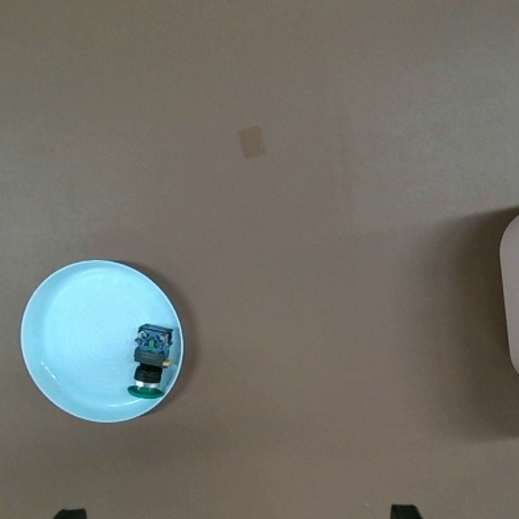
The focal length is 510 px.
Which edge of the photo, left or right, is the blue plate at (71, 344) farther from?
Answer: Right.
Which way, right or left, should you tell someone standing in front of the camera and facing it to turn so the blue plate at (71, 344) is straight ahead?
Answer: Right.
